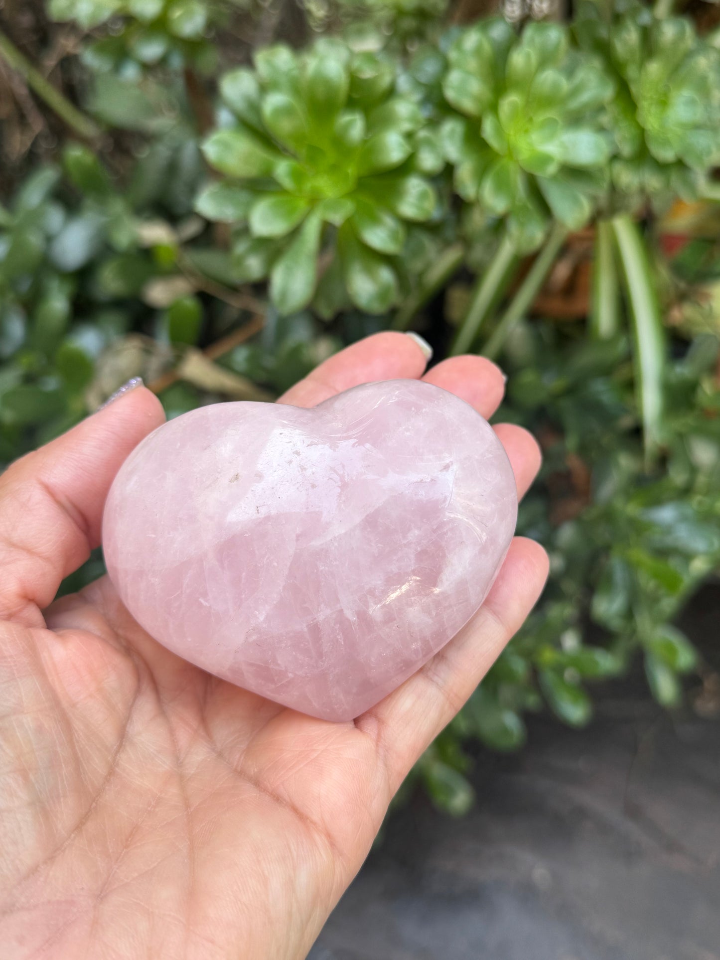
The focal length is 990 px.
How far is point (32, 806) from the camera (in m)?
0.310
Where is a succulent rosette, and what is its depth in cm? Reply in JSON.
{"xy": [322, 176], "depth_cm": 39.4}
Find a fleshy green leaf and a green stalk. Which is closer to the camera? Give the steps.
Fleshy green leaf: at (297, 269), depth: about 39.3 cm
Green stalk: at (643, 328), depth: about 45.9 cm
Comparison: 39.3 < 45.9
Closer to the camera: fleshy green leaf
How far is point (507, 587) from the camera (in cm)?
37.1
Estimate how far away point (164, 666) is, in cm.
36.8
